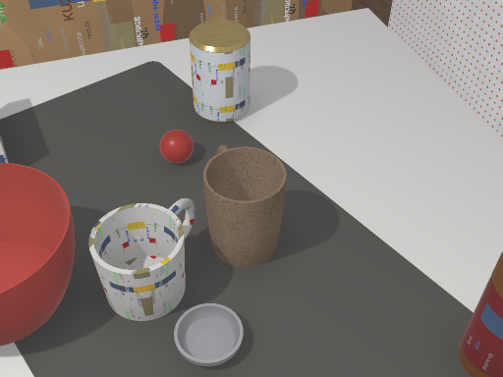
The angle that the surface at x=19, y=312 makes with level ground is 81 degrees.
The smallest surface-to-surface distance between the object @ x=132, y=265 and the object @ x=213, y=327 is 0.019 m.
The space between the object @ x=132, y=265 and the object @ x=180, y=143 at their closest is 0.104 m.
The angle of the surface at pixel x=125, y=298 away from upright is 3 degrees.
